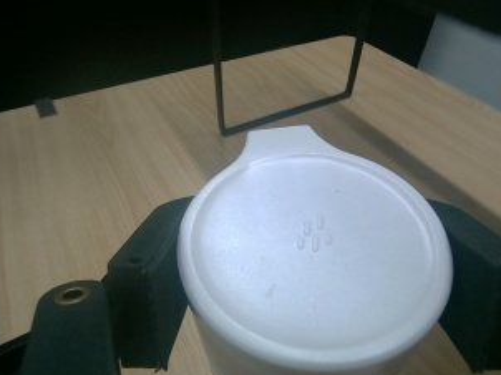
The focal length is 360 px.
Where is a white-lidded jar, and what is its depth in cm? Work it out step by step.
Position in the image: (314, 251)
Opposite edges: (179, 261), (450, 261)
Size in pixels = 450 - 179 = 271 px
Physical size ≈ 6.0 cm
Distance = focal length · physical size / size in pixels = 360 · 6.0 / 271 = 8.0 cm
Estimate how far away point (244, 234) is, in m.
0.09
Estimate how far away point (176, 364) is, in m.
0.34
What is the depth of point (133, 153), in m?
0.56
